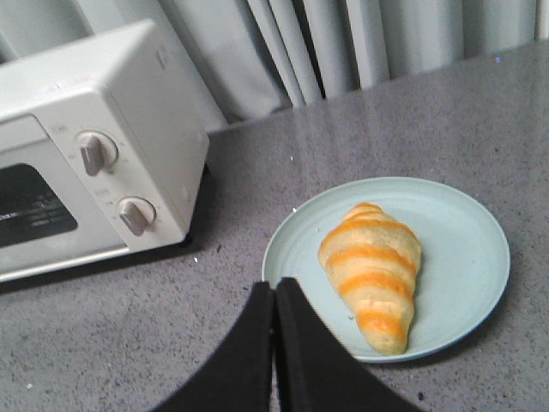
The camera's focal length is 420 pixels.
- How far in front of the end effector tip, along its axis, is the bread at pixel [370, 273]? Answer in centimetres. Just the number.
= 17.8
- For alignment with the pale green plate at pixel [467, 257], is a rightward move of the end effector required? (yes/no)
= yes
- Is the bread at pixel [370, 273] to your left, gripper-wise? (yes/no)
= no
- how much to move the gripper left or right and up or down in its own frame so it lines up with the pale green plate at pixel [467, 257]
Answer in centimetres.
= right by 16.0, then down by 9.9
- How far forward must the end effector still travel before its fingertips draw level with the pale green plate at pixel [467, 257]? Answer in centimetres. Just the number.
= 20.9
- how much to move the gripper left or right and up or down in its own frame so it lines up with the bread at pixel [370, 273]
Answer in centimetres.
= right by 7.2, then down by 9.5
